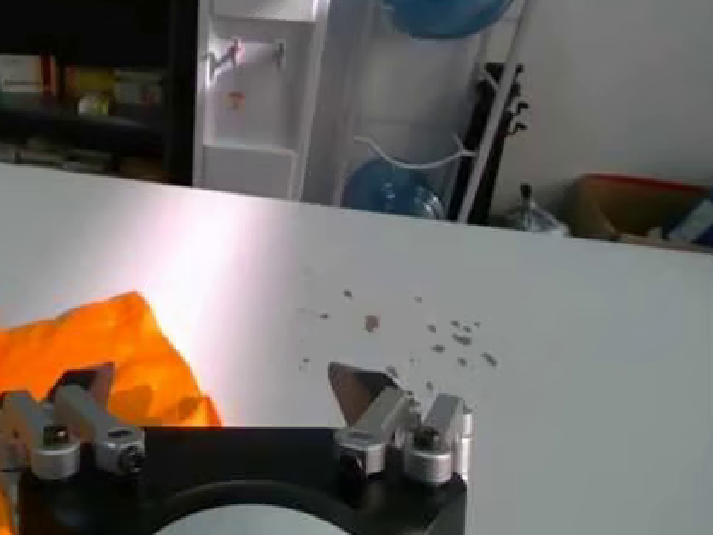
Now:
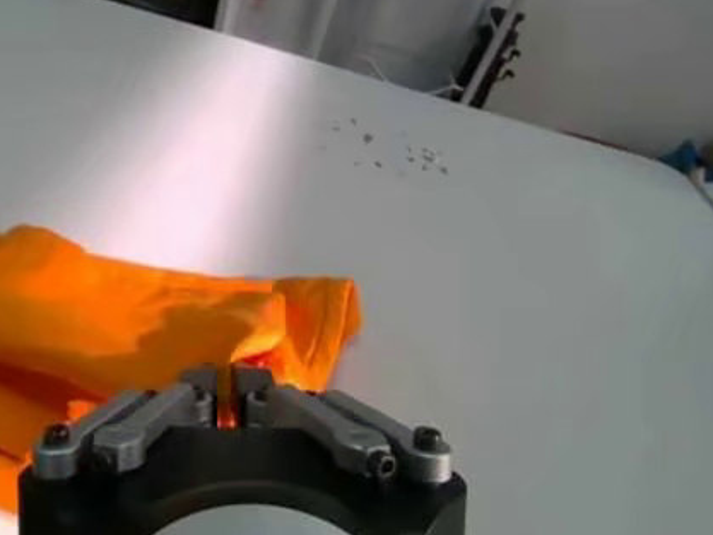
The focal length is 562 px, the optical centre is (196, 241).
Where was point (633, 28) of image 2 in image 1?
[645, 58]
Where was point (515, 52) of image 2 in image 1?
[522, 104]
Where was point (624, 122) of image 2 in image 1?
[660, 155]
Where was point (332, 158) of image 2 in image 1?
[322, 376]
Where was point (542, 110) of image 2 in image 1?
[565, 157]
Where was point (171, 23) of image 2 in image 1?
[102, 182]
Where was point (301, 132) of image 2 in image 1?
[274, 334]
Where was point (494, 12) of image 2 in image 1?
[491, 68]
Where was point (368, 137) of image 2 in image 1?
[371, 320]
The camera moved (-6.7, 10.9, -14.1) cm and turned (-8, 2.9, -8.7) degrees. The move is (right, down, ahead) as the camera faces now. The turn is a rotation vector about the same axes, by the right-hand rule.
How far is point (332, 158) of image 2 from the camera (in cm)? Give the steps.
In image 1: (322, 376)
Lens distortion: small
Corrected for the turn = (322, 376) rotated by (8, -2.9, 8.7) degrees = (275, 309)
Disparity in y = 309 - 158 = 151 px
Pixels from centre = 309 - 241 = 68 px
Depth = (focal length * move down - pixels from centre * move ahead) / disparity = (562 * 10.9 - 68 * (-14.1)) / 151 = (6125.8 - (-958.8)) / 151 = 7084.6 / 151 = 46.9 cm
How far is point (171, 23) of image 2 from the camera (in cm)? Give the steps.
In image 1: (102, 182)
Lens distortion: small
Corrected for the turn = (102, 182) rotated by (8, -2.9, 8.7) degrees = (86, 84)
Disparity in x = 86 - 171 = -85 px
Pixels from centre = 86 - 196 = -110 px
Depth = (focal length * move right - pixels from centre * move ahead) / disparity = (562 * (-6.7) - (-110) * (-14.1)) / (-85) = (-3765.4 - 1551) / (-85) = -5316.4 / (-85) = 62.5 cm
